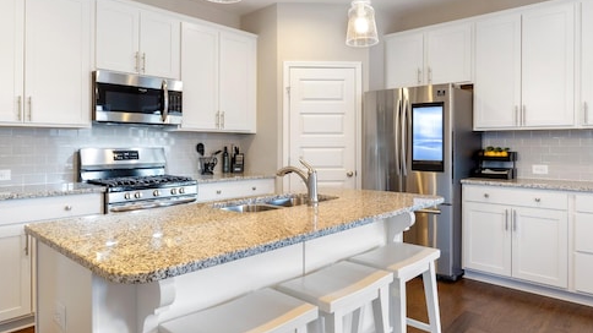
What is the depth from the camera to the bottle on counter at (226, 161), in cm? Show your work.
Edge pixels: (226, 145), (226, 173)
True size parallel to the image plane ≈ 31.2 cm
Size in the image = 173 - 145 = 28 px
Focal length ≈ 410 px
Depth = focal length * true size / size in the image = 410 * 31.2 / 28 = 456.9 cm
